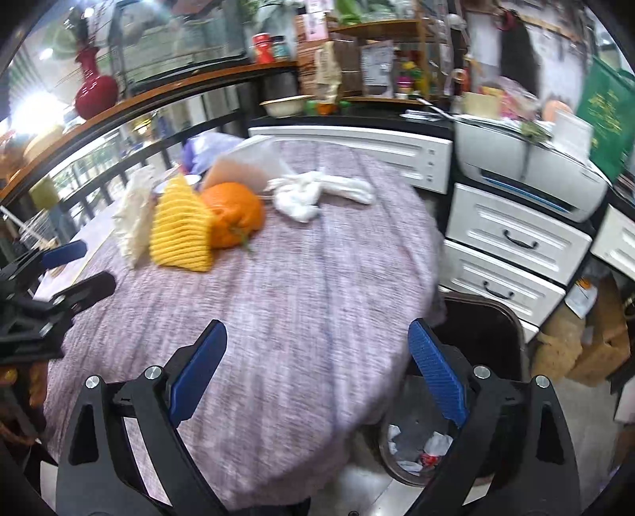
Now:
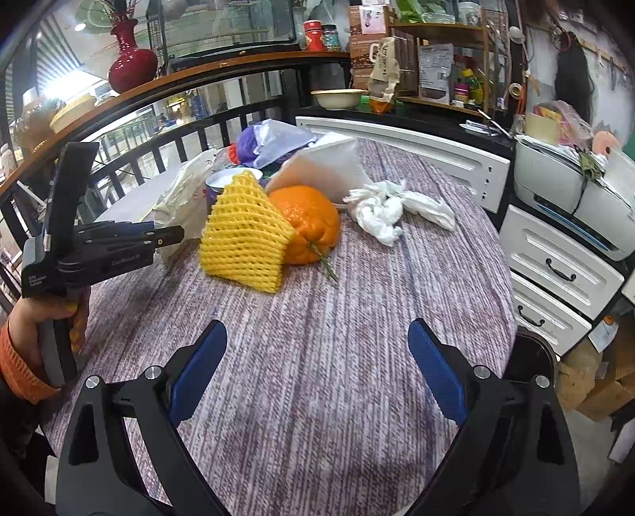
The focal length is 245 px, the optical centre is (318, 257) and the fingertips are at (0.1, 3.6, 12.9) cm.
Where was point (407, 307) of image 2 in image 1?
[316, 269]
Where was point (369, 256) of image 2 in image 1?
[287, 233]
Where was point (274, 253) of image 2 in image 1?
[202, 237]
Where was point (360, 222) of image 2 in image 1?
[277, 205]
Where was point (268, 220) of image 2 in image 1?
[196, 211]
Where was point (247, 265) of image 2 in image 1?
[183, 250]
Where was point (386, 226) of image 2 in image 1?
[300, 206]
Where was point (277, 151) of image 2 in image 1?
[211, 158]
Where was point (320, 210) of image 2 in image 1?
[241, 199]
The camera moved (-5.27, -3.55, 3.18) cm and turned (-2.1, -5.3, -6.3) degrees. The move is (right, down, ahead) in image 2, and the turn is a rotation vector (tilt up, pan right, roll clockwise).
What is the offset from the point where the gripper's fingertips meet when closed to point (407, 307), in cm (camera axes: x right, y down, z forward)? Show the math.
Same point in image 1: (316, 269)
Lens distortion: too large to triangulate
Depth by eye ≈ 17.8 cm
Right of the camera ≈ 6.8 cm
Down from the camera ≈ 3.9 cm
Offset = (right, down, depth) − fingertips = (6.8, 3.9, 17.8) − (0.1, 3.6, 12.9) = (6.7, 0.3, 4.9) cm
Between the fingers? no
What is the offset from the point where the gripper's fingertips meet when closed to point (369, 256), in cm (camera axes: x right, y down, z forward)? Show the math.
Same point in image 1: (287, 233)
Lens distortion: small
With the camera's turn undone = (287, 233) rotated by (2.1, 5.3, 6.3) degrees = (313, 222)
Parallax in x = 313 − 369 = -56 px
Pixels from centre = 313 − 318 = -5 px
Depth = (focal length × move right − pixels from centre × move ahead) / parallax = (245 × (-5.27) − (-5) × 3.18) / (-56) = (-1291.15 − (-15.9)) / (-56) = -1275.25 / (-56) = 22.8 cm
Right of the camera = (x − centre x) × depth / focal length = (369 − 318) × 22.8 / 245 = 4.7 cm
Down from the camera = (y − centre y) × depth / focal length = (256 − 257) × 22.8 / 245 = -0.1 cm
Offset = (right, down, depth) − fingertips = (4.7, -0.1, 22.8) − (0.1, 3.6, 12.9) = (4.6, -3.7, 9.9) cm
Between the fingers? no
